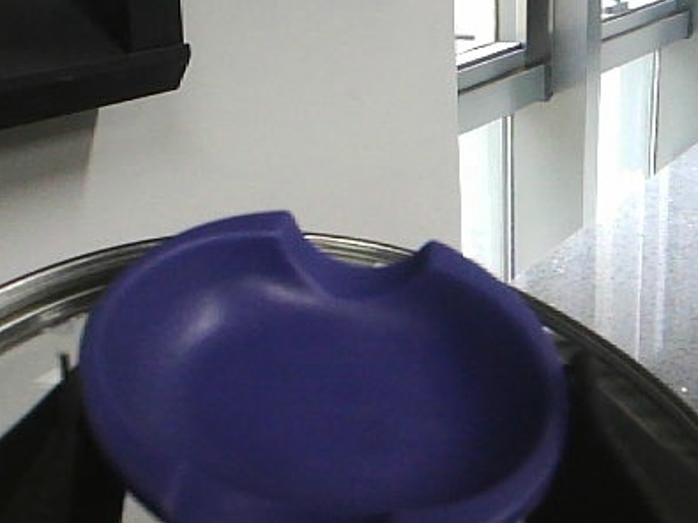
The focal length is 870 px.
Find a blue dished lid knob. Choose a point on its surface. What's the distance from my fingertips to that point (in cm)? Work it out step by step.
Where the fingertips would meet: at (331, 421), depth ≈ 11.6 cm
Blue dished lid knob: at (327, 419), depth ≈ 11.0 cm
Forward = object depth - fingertip depth = 11.0 - 11.6 = -0.6 cm
Right of the fingertips ≈ -0.1 cm
Down from the fingertips ≈ -0.2 cm
Distance = √(forward² + right² + down²) = √((-0.6)² + (-0.1)² + (-0.2)²) = 0.6 cm
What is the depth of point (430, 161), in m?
0.76
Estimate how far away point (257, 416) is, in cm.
10.9
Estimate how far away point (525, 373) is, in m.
0.11
